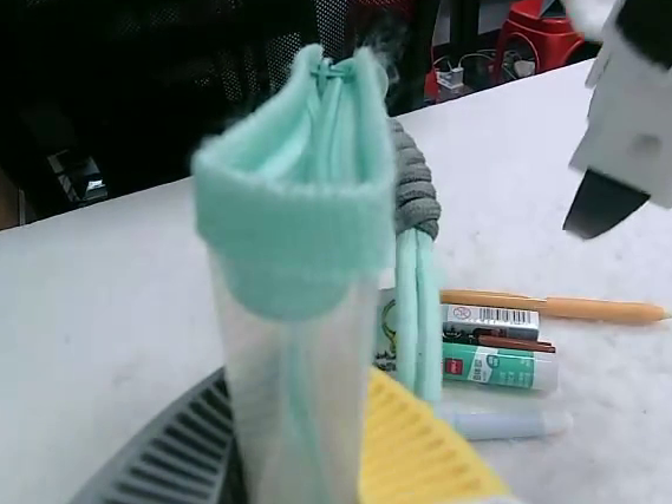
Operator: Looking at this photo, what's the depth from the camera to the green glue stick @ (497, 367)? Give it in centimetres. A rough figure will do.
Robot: Looks like 30 centimetres.
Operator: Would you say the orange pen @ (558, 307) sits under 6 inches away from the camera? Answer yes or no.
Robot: no
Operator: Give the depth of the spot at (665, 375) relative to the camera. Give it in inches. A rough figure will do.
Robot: The camera is 12 inches from the spot at (665, 375).
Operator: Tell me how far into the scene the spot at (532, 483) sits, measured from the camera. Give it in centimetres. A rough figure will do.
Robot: I'd say 27 centimetres.
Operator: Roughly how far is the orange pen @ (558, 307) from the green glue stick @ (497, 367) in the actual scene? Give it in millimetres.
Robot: Roughly 75 millimetres.
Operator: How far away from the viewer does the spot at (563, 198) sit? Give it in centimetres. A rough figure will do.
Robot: 44 centimetres.
